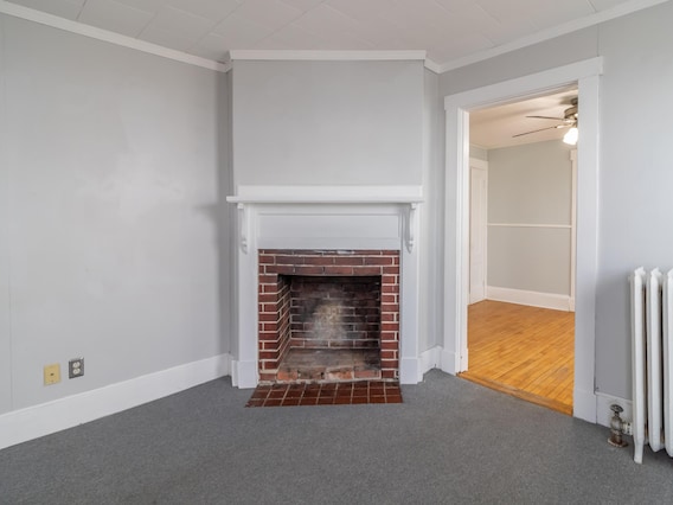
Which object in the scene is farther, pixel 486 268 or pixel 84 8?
pixel 486 268

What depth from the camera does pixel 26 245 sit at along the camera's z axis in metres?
2.28

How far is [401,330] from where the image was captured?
115 inches

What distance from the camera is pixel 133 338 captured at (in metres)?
2.68

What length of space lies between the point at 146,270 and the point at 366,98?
1.97 meters

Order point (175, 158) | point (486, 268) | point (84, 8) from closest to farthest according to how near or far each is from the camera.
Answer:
point (84, 8), point (175, 158), point (486, 268)

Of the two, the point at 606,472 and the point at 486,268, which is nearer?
the point at 606,472

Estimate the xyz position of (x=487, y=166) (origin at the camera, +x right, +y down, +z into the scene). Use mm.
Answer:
(2379, -1350, 6067)

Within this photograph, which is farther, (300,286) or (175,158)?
(300,286)

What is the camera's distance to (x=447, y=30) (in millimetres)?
2442

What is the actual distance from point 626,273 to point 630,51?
123cm

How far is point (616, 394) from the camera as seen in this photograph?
2219mm

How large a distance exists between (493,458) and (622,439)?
782mm

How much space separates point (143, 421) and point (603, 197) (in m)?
3.07

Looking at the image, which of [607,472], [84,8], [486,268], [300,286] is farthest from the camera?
[486,268]

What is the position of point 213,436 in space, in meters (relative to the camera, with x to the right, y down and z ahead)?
(-0.69, 1.04, 2.24)

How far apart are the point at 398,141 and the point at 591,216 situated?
1350mm

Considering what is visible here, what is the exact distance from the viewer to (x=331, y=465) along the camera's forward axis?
6.39 feet

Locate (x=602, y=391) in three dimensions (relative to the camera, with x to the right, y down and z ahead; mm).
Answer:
(1585, 829, 2273)

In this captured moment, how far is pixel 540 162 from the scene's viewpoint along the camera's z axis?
18.0 ft

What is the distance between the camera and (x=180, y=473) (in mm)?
1915

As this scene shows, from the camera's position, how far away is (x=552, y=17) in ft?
7.41

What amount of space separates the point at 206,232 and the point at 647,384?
2.90m
